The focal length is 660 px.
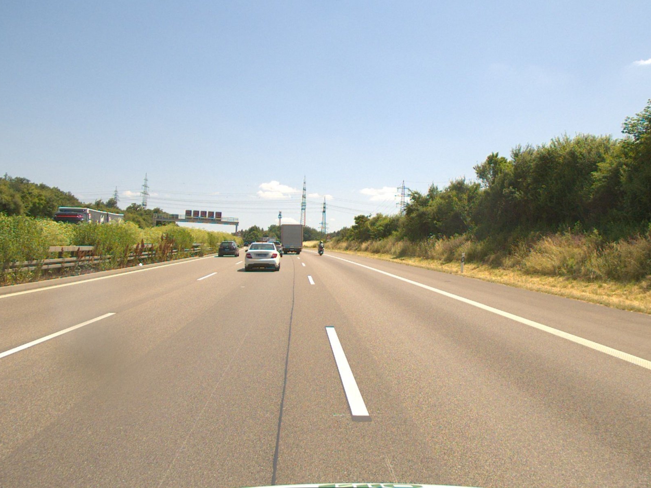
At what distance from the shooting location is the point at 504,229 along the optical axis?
143 ft

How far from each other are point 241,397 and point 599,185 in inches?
1142

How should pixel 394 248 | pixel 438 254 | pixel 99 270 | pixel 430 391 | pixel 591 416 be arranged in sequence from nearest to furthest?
pixel 591 416 < pixel 430 391 < pixel 99 270 < pixel 438 254 < pixel 394 248

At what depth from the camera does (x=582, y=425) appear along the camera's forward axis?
18.4 feet

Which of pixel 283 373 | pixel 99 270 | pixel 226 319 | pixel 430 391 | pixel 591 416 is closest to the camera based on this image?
pixel 591 416

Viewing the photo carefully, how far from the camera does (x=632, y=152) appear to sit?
28957mm

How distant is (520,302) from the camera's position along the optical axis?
17736mm

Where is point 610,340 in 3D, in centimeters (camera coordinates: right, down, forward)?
(471, 152, 1078)

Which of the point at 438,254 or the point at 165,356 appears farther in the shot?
the point at 438,254

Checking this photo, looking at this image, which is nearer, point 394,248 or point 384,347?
point 384,347

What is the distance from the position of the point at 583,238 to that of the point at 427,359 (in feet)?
77.7

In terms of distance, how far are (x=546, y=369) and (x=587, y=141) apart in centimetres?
3069

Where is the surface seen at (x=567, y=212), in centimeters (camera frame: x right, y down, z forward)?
(1341, -166, 3624)

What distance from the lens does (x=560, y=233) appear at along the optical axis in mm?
33435

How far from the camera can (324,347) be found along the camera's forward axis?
954cm

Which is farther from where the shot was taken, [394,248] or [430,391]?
[394,248]

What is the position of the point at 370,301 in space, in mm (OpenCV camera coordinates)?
(1181, 1448, 17161)

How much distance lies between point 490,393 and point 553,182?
33.3 metres

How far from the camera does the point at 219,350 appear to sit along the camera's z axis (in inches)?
365

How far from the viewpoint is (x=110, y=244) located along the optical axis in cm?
3037

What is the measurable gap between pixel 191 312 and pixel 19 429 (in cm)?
891

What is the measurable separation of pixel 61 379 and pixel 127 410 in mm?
1705

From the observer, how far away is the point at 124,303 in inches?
637
